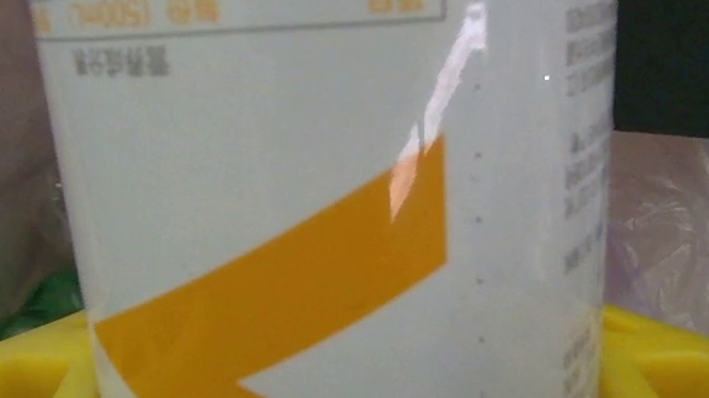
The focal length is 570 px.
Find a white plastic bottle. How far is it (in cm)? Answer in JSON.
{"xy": [311, 131], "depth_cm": 4.7}
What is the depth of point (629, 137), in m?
0.17
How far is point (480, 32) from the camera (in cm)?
4.8
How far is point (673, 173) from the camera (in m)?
0.17
